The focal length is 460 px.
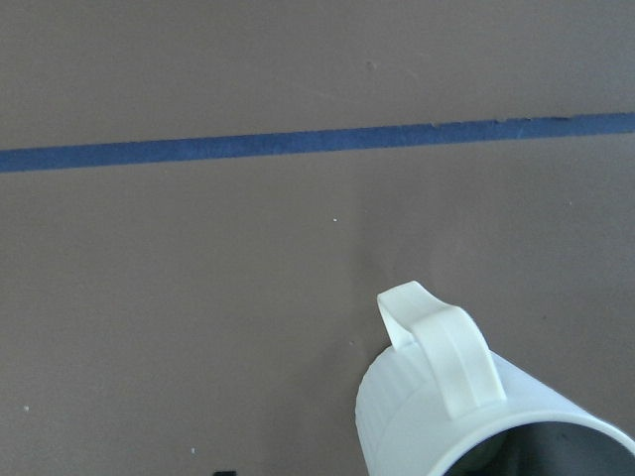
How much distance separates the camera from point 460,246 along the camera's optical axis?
22.2 centimetres

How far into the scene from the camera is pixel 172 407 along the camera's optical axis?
217 millimetres

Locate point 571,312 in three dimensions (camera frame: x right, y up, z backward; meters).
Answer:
(0.126, -0.036, -0.229)

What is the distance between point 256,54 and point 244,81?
13mm

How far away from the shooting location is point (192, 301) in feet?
0.702

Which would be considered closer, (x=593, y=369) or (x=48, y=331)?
(x=48, y=331)

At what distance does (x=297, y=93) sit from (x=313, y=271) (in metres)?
0.082

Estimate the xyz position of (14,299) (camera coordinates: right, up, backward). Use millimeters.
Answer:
(-137, -27, -208)

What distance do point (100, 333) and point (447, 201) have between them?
6.81 inches

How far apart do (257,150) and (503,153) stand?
116 millimetres

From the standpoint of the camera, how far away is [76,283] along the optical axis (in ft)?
0.687

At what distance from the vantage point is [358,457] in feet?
0.741

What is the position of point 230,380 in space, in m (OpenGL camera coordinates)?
(-0.041, -0.066, -0.218)

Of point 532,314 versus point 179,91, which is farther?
point 532,314

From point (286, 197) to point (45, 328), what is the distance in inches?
4.92

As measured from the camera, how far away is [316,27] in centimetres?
20.9

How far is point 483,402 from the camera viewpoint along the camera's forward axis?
0.140 metres

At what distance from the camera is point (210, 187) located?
211 mm

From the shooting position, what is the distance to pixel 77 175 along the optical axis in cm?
20.6

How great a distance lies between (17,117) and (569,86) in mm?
253
